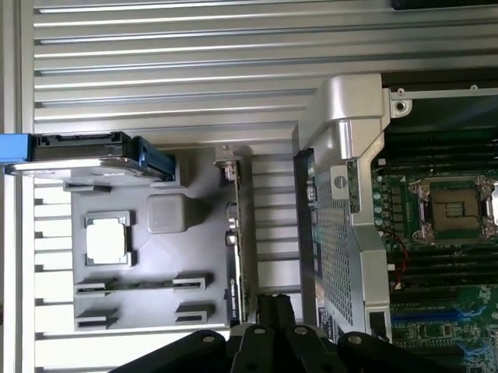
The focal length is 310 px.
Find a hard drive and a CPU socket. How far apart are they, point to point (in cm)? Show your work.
Hard drive: pixel (110, 159), depth ≈ 22.1 cm
CPU socket: pixel (455, 205), depth ≈ 34.8 cm
Difference in the image plane ≈ 34.0 cm
Depth difference = 34.8 - 22.1 = 12.7 cm
Distance = √(difference in the image plane² + depth difference²) = √(34.0² + 12.7²) = 36.3 cm
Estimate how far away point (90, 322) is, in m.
0.333
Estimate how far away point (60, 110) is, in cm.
38.0
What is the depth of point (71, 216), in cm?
36.3
